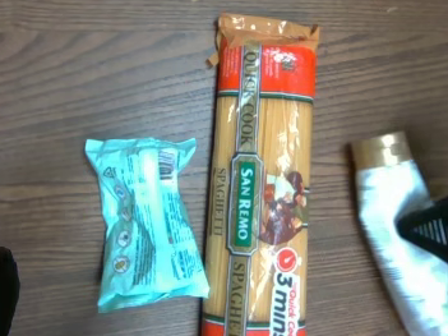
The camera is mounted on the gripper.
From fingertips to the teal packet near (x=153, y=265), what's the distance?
around 22.8 cm
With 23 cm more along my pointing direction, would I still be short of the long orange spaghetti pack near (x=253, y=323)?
no
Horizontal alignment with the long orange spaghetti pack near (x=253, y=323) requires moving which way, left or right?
right
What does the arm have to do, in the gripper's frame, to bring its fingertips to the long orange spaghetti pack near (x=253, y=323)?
2.0 cm right, 19.7 cm down and 14.2 cm forward
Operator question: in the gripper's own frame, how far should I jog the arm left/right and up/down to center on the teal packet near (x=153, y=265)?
5.4 cm left and 15.5 cm down
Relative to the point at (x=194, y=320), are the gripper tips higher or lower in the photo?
higher
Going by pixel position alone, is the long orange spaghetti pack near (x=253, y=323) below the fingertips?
yes
